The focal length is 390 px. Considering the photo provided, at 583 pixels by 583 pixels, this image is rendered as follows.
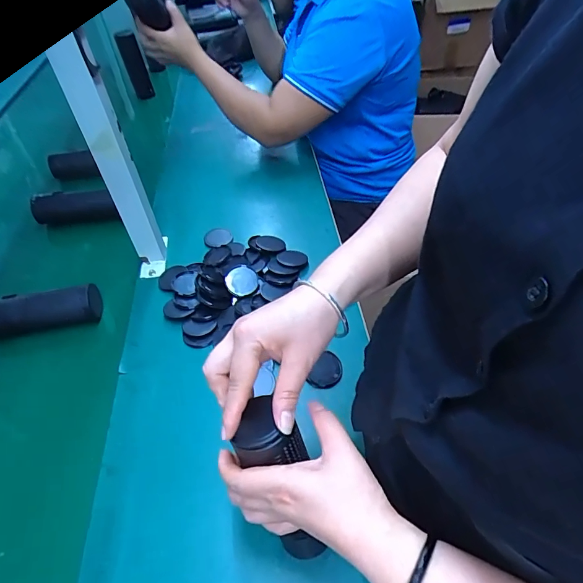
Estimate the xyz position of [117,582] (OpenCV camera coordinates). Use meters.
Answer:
(-0.171, 0.285, 0.387)

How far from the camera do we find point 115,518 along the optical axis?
0.429m

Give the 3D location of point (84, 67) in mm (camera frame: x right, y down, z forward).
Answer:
(-231, -249, 439)

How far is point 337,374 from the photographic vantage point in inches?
20.42

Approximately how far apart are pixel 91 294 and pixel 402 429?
0.513 meters

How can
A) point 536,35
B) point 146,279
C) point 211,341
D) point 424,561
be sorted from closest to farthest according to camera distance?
point 536,35
point 424,561
point 211,341
point 146,279

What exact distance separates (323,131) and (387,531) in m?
0.783

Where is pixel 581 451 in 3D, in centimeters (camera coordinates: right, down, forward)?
(10.9, 6.0, 14.9)

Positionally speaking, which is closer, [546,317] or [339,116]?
[546,317]

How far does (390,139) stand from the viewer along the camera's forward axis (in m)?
0.937

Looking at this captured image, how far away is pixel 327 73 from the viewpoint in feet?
2.514

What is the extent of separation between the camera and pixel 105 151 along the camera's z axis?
52.2 centimetres

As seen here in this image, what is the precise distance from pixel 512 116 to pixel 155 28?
0.876 m

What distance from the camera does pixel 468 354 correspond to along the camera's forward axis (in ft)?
0.666

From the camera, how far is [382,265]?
0.340 metres

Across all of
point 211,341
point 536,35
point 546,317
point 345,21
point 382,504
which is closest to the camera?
point 546,317

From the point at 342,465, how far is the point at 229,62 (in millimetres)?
1354

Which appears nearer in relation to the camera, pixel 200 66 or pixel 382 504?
pixel 382 504

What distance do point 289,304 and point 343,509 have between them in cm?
14.9

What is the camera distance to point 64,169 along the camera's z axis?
842 millimetres

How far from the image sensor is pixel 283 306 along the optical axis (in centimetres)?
31.2

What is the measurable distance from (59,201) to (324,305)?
0.662 metres
